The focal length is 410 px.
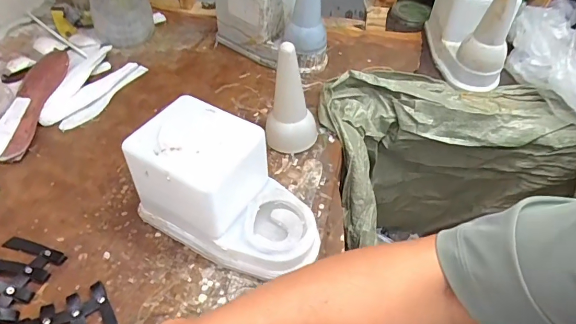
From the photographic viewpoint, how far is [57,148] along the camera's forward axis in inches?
21.78

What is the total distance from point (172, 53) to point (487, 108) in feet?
1.708

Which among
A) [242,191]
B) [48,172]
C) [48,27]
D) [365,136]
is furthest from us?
[48,27]

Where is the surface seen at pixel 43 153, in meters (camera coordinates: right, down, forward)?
(-0.323, -0.011, 0.544)

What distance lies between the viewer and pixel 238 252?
1.354ft

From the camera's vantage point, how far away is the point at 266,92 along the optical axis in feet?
2.085

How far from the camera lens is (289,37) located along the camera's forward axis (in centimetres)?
63.6

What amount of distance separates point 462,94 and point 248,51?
0.349 m

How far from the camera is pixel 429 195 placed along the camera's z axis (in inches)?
30.54

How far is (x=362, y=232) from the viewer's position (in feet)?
1.886

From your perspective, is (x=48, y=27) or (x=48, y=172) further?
(x=48, y=27)

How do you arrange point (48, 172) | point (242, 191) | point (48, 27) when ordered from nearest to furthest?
point (242, 191) → point (48, 172) → point (48, 27)

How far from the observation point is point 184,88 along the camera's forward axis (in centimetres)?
64.6

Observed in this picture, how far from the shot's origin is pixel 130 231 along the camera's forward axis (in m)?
0.464

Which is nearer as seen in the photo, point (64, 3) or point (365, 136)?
point (365, 136)

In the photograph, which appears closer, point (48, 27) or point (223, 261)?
point (223, 261)

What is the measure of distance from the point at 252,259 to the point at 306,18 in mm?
424

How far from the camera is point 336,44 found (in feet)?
2.368

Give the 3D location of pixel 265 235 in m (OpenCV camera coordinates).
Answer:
(-0.024, 0.078, 0.436)

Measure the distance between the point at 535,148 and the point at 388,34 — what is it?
31.4 centimetres

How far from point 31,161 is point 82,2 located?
0.378 metres

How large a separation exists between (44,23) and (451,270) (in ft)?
2.596

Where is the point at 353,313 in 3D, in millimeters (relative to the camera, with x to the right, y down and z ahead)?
(46, 108, 292)
